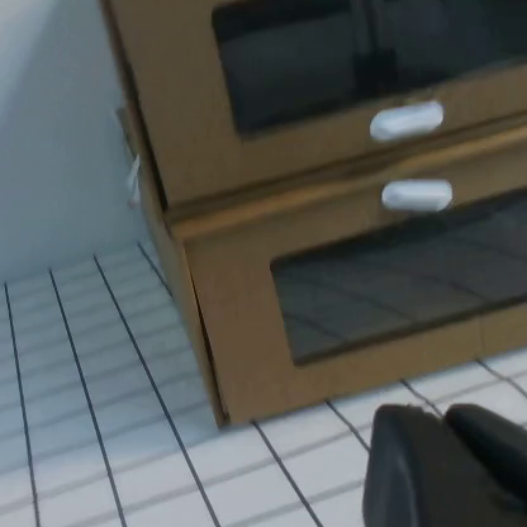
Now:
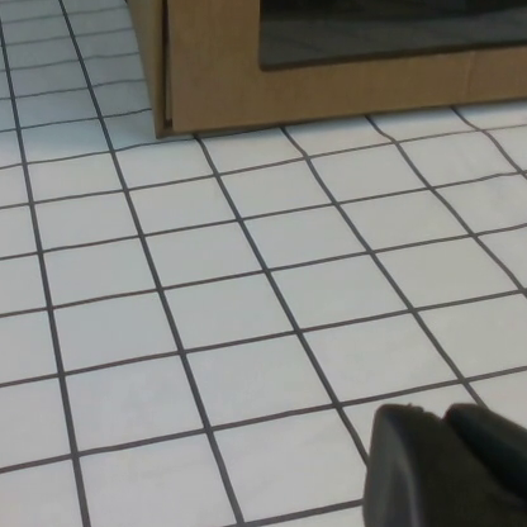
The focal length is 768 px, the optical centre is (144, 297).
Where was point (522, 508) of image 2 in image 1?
on the gripper
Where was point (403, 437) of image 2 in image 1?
on the gripper
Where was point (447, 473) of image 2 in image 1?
on the gripper
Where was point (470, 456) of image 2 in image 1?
on the gripper
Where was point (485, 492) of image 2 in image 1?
on the gripper
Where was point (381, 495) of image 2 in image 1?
on the gripper
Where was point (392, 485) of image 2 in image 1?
on the gripper
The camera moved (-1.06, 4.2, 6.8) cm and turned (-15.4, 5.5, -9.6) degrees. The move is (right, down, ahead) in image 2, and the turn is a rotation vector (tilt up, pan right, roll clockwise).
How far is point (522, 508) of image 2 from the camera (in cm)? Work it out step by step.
Same point in image 1: it moves with the camera, so can't triangulate
Depth by eye ≈ 8.8 cm
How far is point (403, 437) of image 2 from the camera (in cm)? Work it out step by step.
Same point in image 1: it moves with the camera, so can't triangulate
Depth by eye ≈ 10.4 cm
